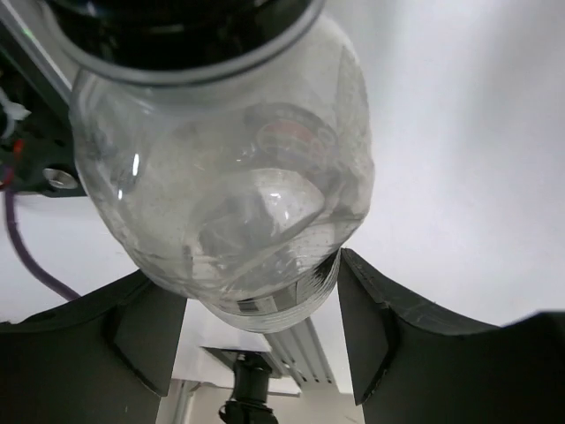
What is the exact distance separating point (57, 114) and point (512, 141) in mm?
248

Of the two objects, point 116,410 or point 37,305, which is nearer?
point 116,410

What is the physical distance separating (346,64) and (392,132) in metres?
0.05

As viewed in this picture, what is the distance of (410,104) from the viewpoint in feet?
0.56

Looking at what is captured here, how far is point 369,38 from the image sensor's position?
0.478 feet

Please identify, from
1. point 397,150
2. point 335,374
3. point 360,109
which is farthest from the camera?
point 335,374

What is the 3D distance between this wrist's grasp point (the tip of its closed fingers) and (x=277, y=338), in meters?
0.43

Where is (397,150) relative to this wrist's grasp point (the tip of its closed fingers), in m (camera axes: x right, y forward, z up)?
(0.074, 0.045, 0.053)

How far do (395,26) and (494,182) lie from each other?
0.12m

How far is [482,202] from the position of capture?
0.22 m

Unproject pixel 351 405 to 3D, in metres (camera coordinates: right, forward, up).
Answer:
(0.185, 0.838, -0.464)

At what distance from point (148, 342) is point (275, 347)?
0.51 metres

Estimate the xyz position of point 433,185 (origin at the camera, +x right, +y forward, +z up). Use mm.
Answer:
(98, 215, 18)

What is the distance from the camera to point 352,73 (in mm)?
159

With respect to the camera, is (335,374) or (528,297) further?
(335,374)

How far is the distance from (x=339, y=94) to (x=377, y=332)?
4.65 inches

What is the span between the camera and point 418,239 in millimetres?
265

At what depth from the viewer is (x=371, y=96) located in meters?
0.17

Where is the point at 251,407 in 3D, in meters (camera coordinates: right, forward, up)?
(-0.041, 0.576, -0.322)

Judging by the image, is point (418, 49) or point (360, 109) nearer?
point (418, 49)

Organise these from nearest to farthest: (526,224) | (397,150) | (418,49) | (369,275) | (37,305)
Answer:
(369,275)
(418,49)
(397,150)
(526,224)
(37,305)

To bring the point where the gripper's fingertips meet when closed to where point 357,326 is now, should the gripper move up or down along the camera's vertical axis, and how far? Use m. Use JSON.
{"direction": "down", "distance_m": 0.018}

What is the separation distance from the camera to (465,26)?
0.452 feet

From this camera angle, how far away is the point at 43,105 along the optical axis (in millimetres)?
186

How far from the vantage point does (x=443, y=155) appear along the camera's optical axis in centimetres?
19.4

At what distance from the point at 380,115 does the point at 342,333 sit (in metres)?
0.36

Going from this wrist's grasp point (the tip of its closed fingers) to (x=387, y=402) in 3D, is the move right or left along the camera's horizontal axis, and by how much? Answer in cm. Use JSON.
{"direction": "right", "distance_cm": 3.1}
